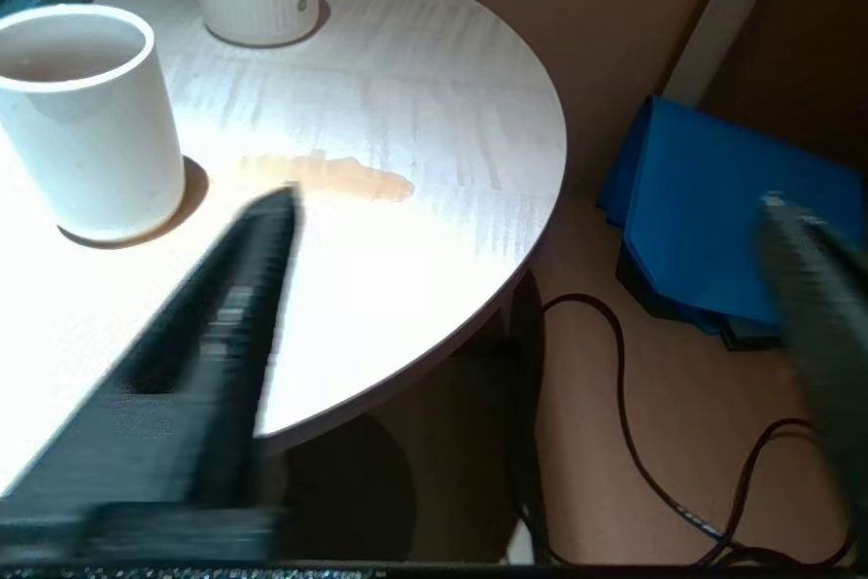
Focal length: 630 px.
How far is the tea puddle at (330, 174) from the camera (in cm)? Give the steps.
Real size ~ 11.0 cm
Edges: (236, 162), (413, 185)
Size in pixels = sqrt((413 - 236)**2 + (185 - 162)**2) = 178 px
Depth = focal length * real size / size in pixels = 630 * 11.0 / 178 = 38.9 cm
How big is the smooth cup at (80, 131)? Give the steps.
Real size ~ 11.5 cm
Edges: (51, 6), (107, 242)
Size in pixels = sqrt((107 - 51)**2 + (242 - 6)**2) = 243 px
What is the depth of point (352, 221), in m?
0.357
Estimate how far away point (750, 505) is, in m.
0.588
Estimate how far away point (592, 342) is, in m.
0.711
